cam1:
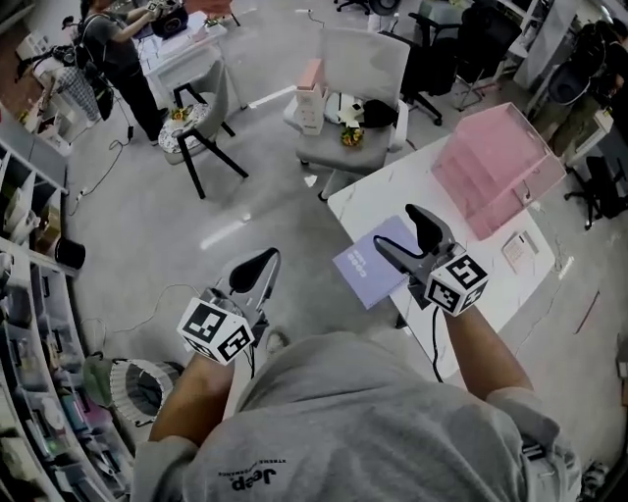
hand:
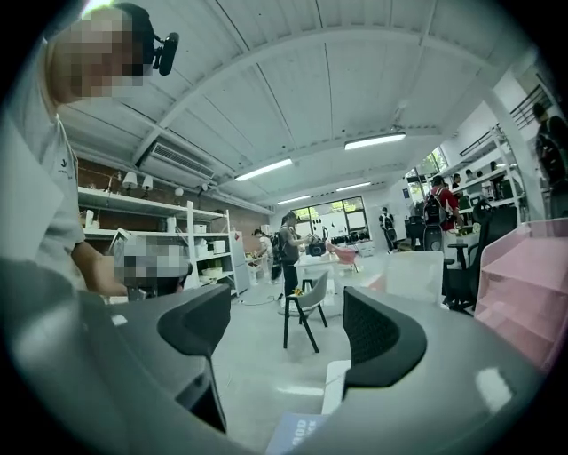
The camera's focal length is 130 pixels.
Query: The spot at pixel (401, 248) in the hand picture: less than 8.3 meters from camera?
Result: yes
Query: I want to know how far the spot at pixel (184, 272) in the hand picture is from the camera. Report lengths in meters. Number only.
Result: 0.20
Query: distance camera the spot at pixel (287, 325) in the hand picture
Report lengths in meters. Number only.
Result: 1.09
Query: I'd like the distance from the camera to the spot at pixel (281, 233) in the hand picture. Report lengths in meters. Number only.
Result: 2.14
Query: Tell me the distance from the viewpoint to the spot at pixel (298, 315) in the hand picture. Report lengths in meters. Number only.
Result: 1.08
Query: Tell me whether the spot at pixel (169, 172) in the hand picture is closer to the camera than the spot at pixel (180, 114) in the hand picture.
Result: no
